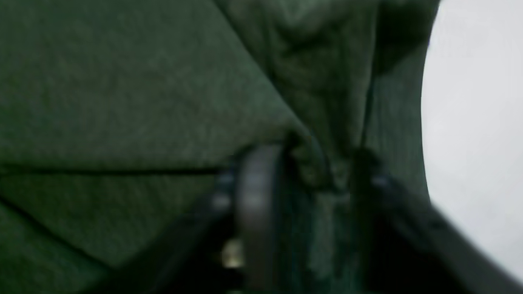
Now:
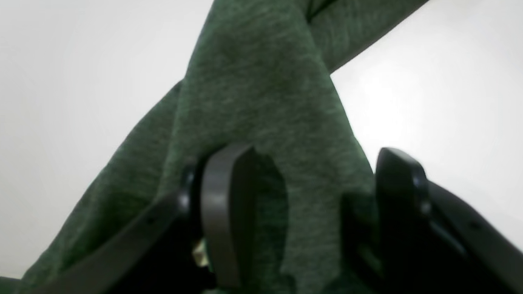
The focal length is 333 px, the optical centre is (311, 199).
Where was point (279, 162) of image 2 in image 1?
moved
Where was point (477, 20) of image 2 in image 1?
out of view
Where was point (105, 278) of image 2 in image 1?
on the gripper
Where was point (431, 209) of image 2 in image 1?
on the gripper
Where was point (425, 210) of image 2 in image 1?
on the gripper
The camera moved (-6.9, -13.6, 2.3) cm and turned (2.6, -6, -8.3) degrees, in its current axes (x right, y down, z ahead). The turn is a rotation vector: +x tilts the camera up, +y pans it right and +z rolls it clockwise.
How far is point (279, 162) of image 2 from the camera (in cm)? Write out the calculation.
Same point in image 1: it moved, so can't triangulate
Depth: about 10.7 cm
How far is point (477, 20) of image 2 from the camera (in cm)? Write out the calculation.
Same point in image 1: out of view, so can't triangulate
Depth: about 10.4 cm
